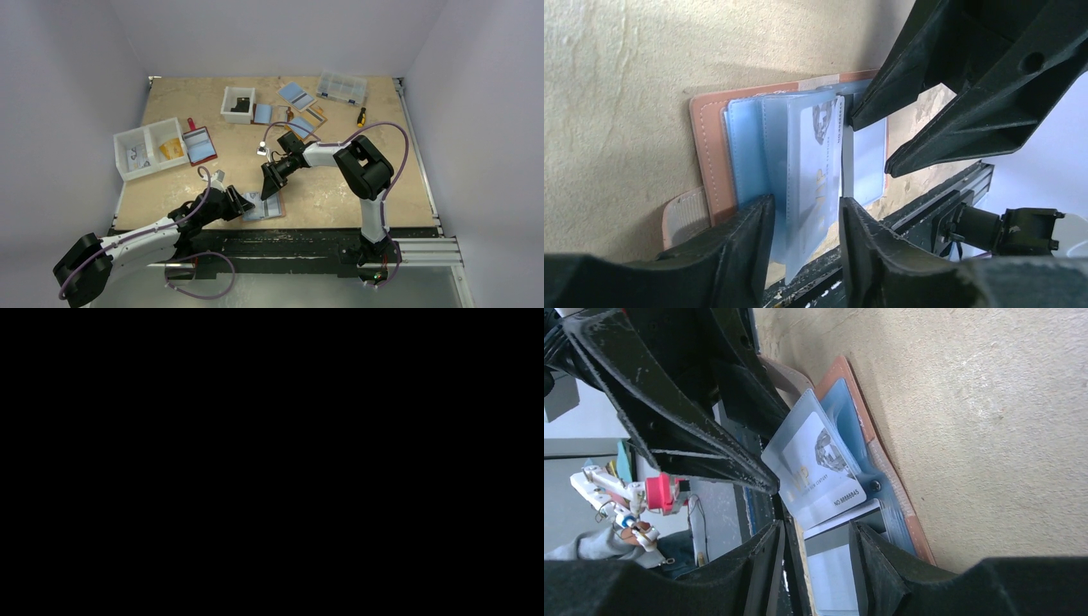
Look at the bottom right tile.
Input: How far away from the fingertips is the holder located at x=893, y=481? No need to be exact.
Output: 5 centimeters
Input: Please report the distance between the lens and the pale card located at x=826, y=468. No need to be exact.
Output: 16 centimeters
Input: Please check if the fingers are aligned to the pale card located at x=826, y=468 within 3 centimeters.
Output: yes
